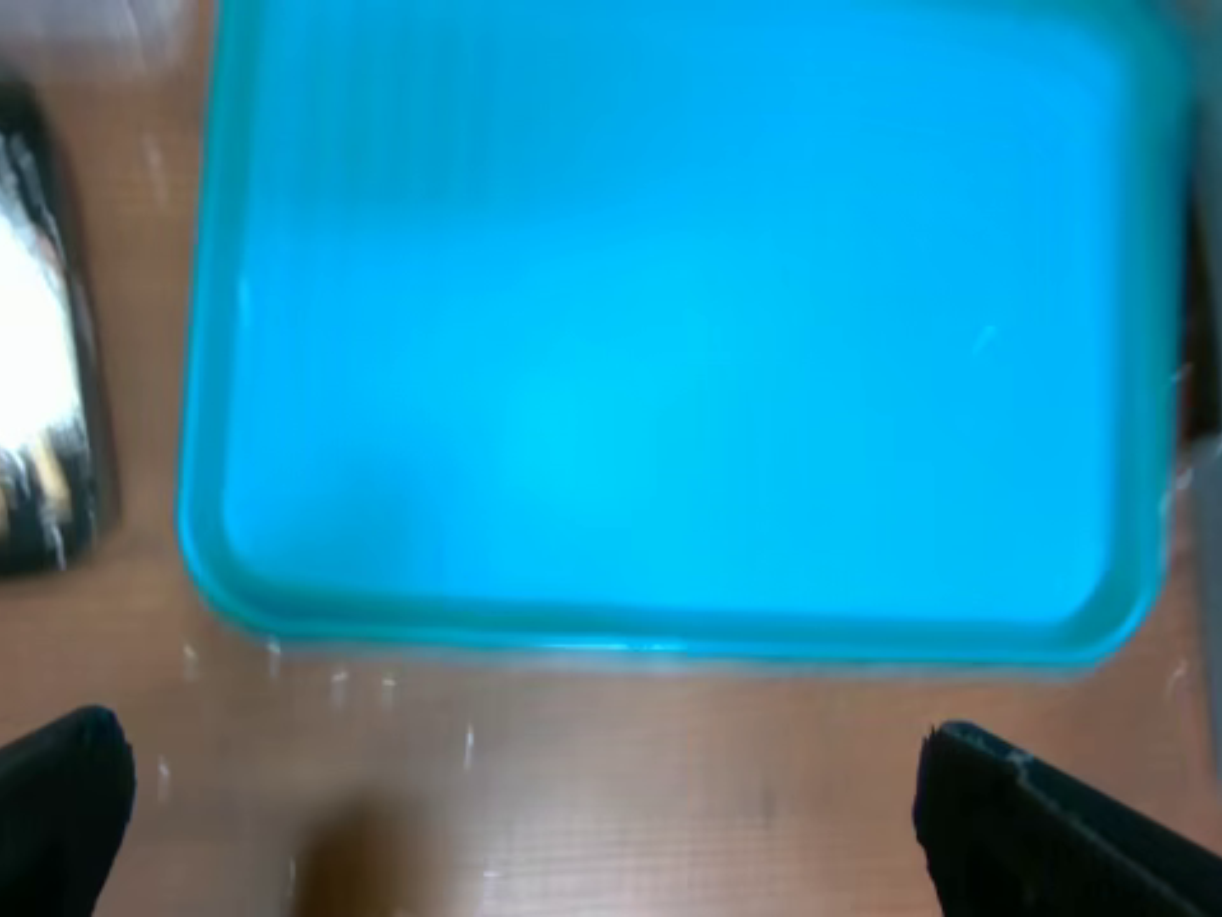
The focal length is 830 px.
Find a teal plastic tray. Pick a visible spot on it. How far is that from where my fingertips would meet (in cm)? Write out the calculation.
Where the fingertips would meet: at (518, 754), depth ≈ 9.5 cm
Teal plastic tray: at (686, 309), depth ≈ 34.7 cm
Ahead = object depth - fingertip depth = 34.7 - 9.5 = 25.2 cm
Right of the fingertips ≈ 6.8 cm
Down from the fingertips ≈ -9.7 cm
Total distance = √(ahead² + right² + down²) = √(25.2² + 6.8² + (-9.7)²) = 27.8 cm
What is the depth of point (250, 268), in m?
0.327
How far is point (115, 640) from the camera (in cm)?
32.0
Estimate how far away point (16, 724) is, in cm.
31.5
